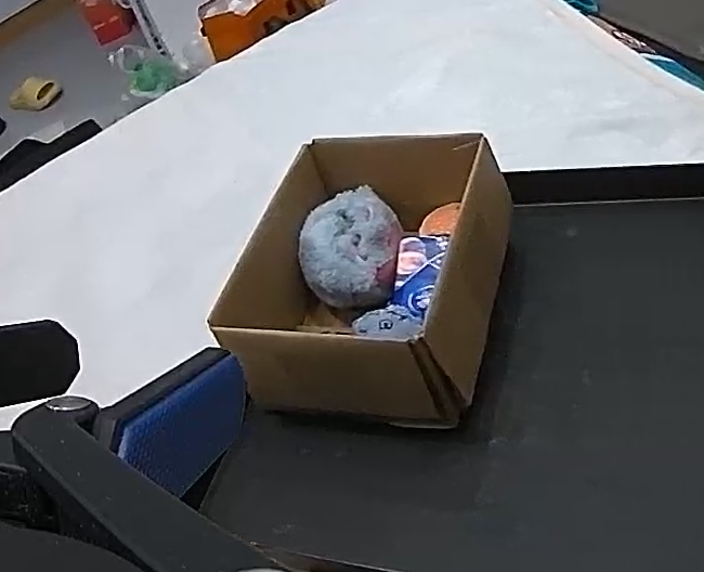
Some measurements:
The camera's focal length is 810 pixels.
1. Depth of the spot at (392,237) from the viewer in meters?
0.600 meters
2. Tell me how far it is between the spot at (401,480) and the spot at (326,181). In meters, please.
0.255 meters
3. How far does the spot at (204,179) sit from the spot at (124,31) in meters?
1.719 meters
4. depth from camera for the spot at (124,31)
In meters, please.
2.357 meters
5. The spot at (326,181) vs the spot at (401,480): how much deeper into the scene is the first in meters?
0.129 meters
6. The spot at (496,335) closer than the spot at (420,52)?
yes
